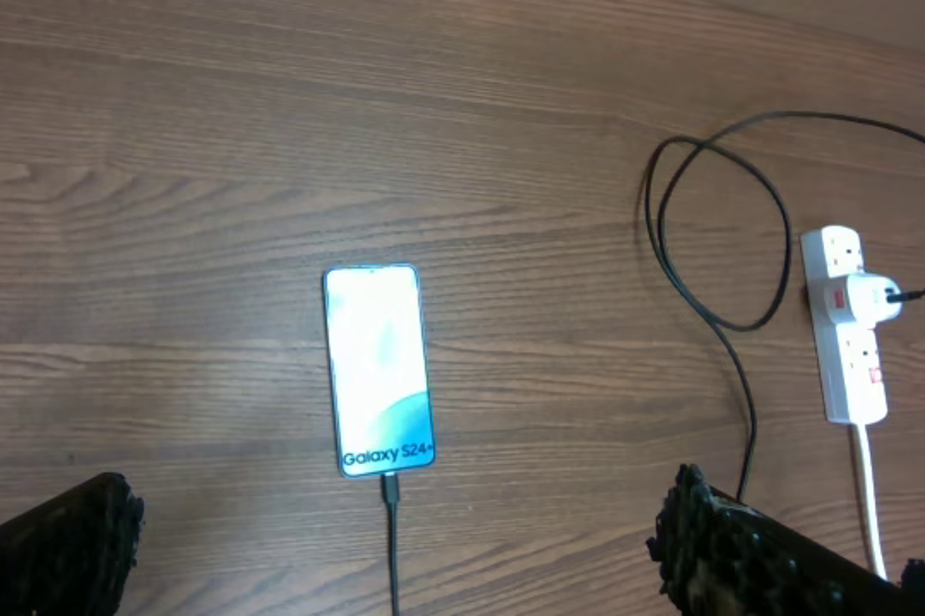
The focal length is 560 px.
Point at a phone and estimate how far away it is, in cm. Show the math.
Pixel: (374, 291)
Opposite edges: (368, 266), (389, 472)
Size in the image = √((389 - 368)² + (472 - 266)²) = 207 px
True size ≈ 15.8 cm
Depth = focal length × true size / size in the image = 560 × 15.8 / 207 = 42.7 cm
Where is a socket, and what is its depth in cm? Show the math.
Pixel: (848, 307)
Opposite edges: (844, 226), (871, 420)
Size in the image = √((871 - 844)² + (420 - 226)²) = 196 px
True size ≈ 20.4 cm
Depth = focal length × true size / size in the image = 560 × 20.4 / 196 = 58.3 cm
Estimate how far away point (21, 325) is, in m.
0.365
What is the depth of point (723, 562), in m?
0.081
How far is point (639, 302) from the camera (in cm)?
52.3
